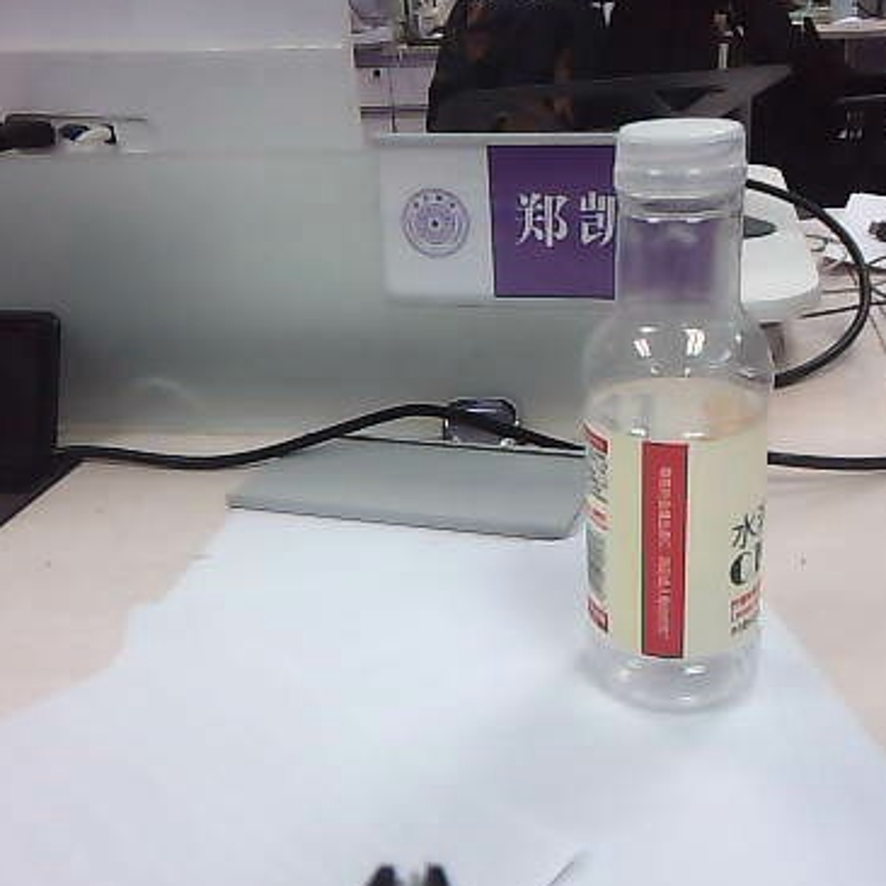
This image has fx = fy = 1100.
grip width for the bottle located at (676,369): 60mm
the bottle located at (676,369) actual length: 201mm
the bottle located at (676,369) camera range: 352mm
